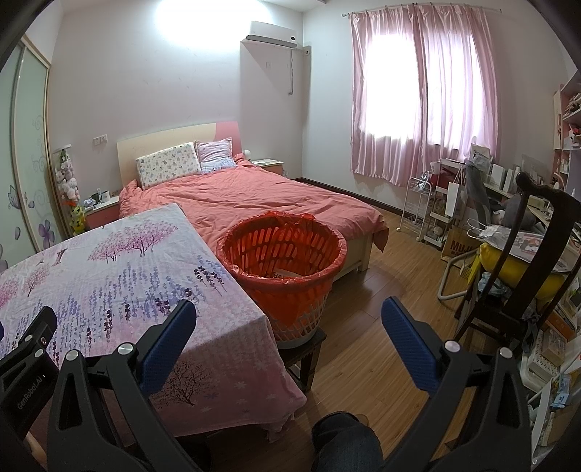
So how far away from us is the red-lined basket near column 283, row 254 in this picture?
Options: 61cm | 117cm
61cm
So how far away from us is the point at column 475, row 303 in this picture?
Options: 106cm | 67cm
67cm
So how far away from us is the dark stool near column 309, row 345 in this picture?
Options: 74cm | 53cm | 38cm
53cm
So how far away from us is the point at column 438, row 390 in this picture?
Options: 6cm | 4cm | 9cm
4cm
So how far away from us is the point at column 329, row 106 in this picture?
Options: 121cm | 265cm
265cm
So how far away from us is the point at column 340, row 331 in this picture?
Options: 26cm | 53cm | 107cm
107cm
